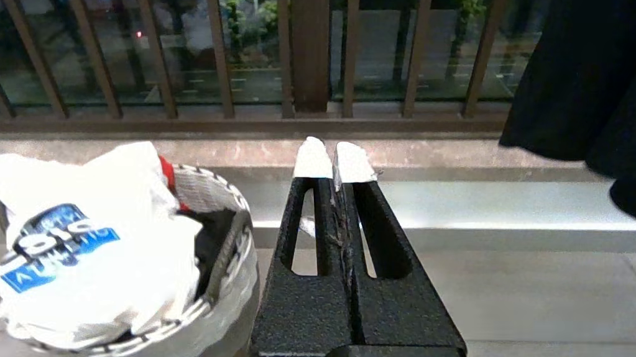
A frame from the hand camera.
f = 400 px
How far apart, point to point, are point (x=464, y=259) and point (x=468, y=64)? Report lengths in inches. 18.4 in
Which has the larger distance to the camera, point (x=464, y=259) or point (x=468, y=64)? point (x=464, y=259)
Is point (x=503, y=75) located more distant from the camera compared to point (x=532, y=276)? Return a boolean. false
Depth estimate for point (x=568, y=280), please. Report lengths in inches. 38.3 in
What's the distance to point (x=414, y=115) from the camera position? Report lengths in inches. 34.2 in
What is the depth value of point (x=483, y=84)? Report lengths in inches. 33.3 in
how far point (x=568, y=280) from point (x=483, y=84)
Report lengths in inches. 20.1 in
